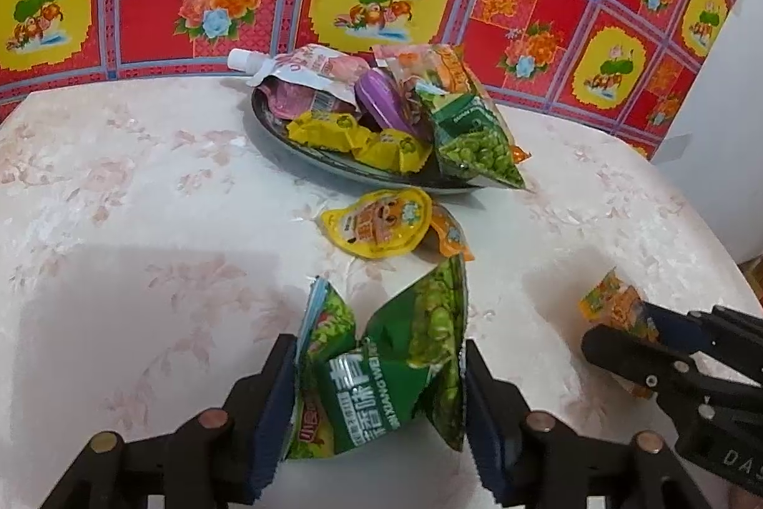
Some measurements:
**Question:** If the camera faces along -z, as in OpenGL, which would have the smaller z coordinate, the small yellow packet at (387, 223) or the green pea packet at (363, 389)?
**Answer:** The small yellow packet.

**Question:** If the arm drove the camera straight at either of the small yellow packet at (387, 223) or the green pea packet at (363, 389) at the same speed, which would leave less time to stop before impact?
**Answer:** The green pea packet.

